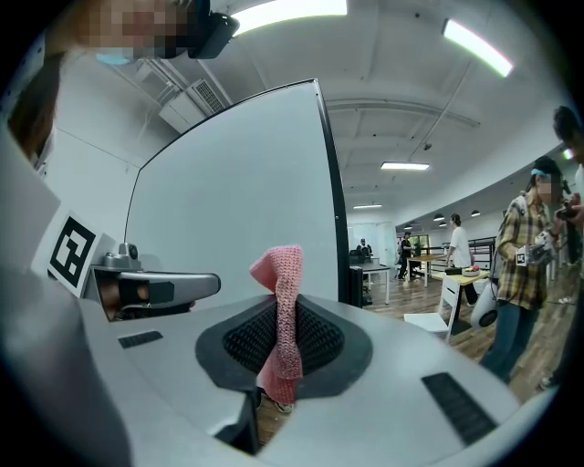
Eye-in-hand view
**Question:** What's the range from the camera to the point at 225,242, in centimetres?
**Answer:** approximately 30.4 cm

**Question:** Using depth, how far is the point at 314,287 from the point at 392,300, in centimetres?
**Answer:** approximately 335.9 cm

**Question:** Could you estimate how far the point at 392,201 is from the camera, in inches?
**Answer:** approximately 167.1 in

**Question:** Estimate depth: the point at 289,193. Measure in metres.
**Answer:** approximately 0.278 m

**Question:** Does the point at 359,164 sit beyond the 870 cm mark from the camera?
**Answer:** nope

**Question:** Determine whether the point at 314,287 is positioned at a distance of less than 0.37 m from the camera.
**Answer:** yep

